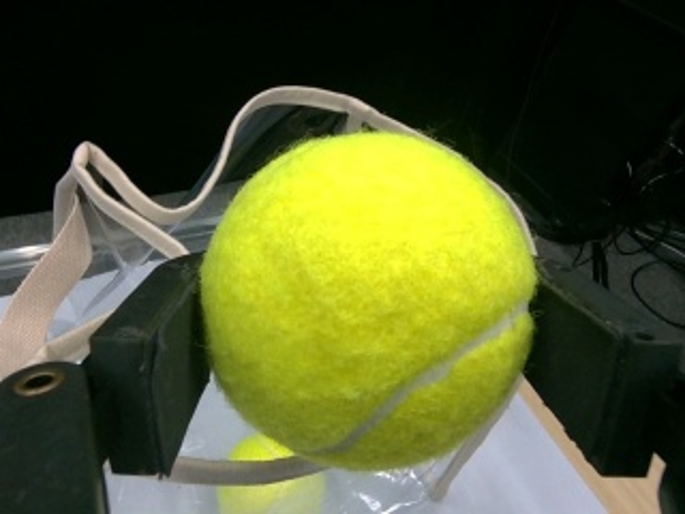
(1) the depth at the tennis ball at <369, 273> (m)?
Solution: around 0.070 meters
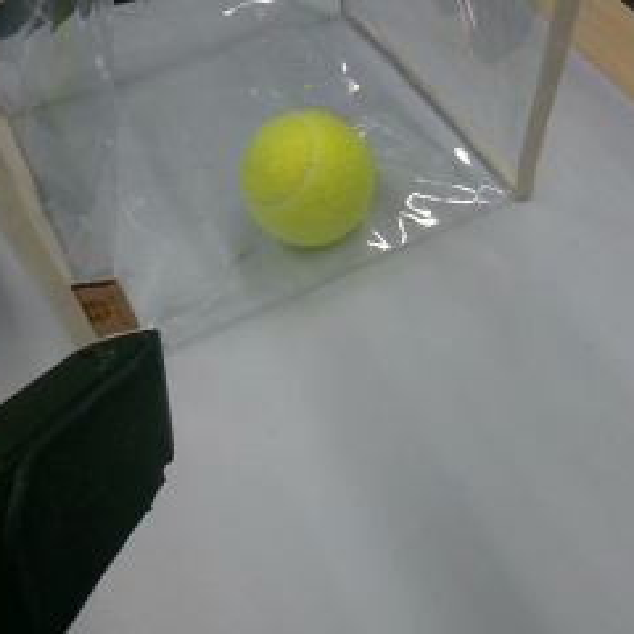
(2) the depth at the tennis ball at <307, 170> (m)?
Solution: around 0.259 meters
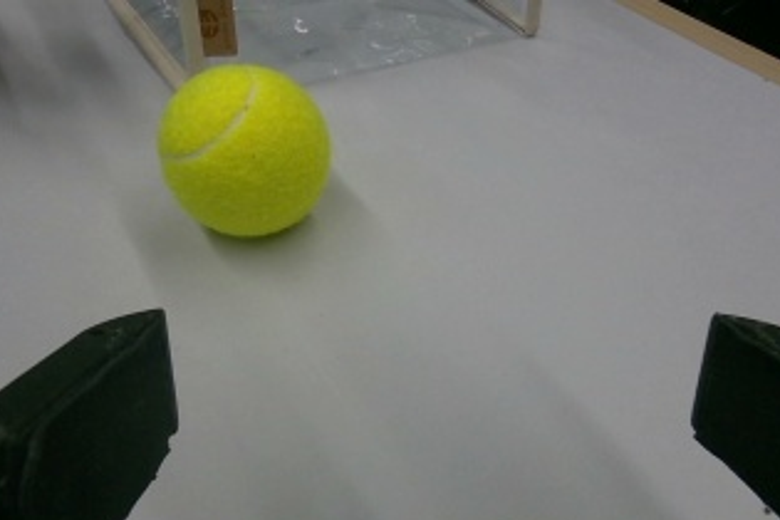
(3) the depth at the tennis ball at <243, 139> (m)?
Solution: around 0.185 meters
